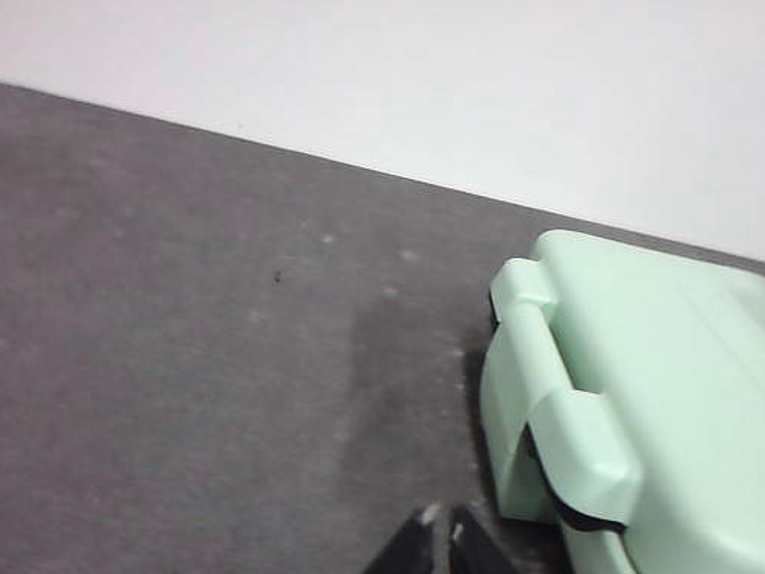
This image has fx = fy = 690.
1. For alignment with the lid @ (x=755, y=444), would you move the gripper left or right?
right
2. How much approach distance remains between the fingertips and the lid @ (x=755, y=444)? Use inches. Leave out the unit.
4.7
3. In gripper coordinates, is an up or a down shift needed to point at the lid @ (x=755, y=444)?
down
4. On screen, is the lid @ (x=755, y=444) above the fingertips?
yes
